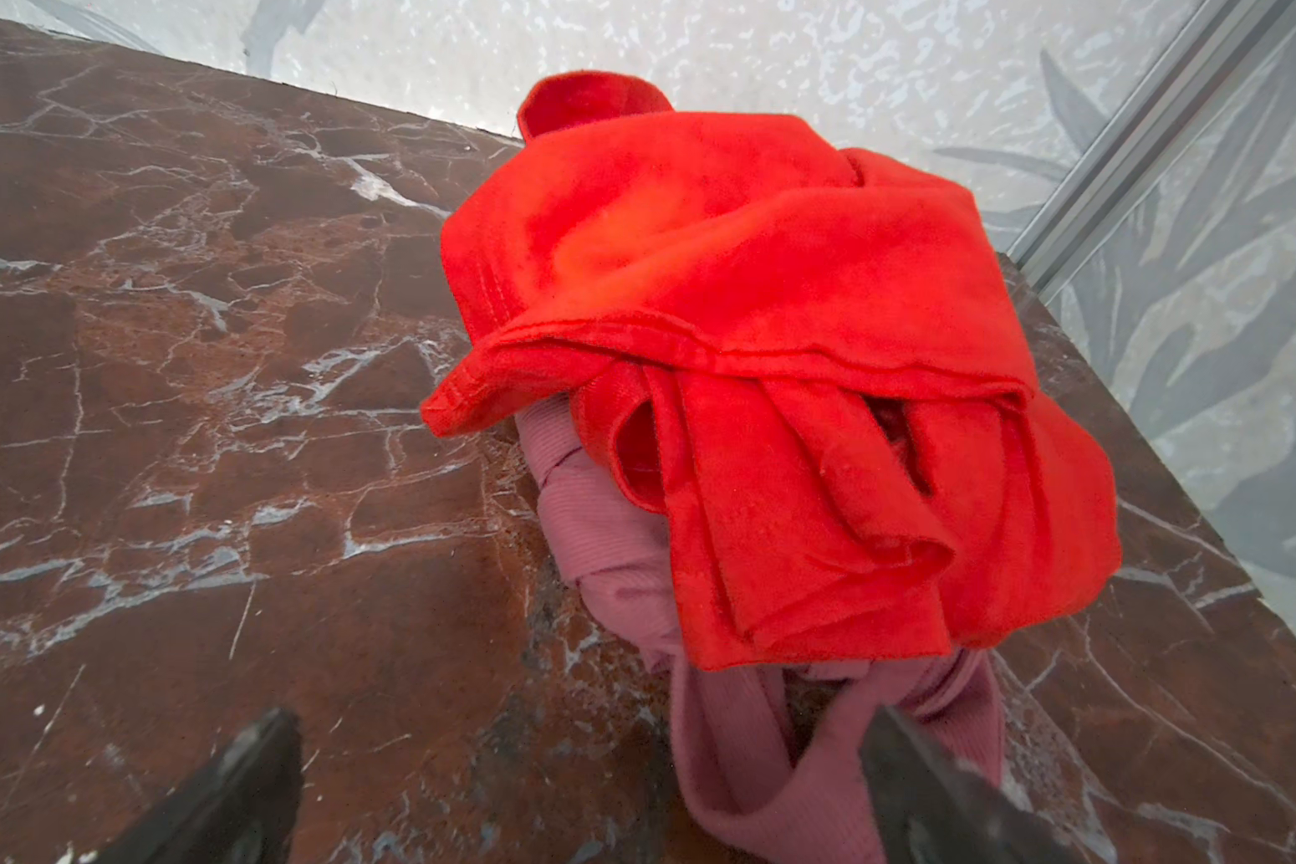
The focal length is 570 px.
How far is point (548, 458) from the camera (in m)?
0.185
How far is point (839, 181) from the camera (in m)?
0.195
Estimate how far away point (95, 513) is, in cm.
17.5
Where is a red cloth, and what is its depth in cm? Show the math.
Pixel: (749, 285)
Edges: (521, 152), (1047, 619)
Span in the image = √((1047 - 521)² + (619 - 152)²) = 703 px
Real span ≈ 17.9 cm
Distance from the camera = focal length × real span / span in the image = 570 × 17.9 / 703 = 14.5 cm
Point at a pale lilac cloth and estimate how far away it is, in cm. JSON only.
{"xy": [783, 808], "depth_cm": 12.9}
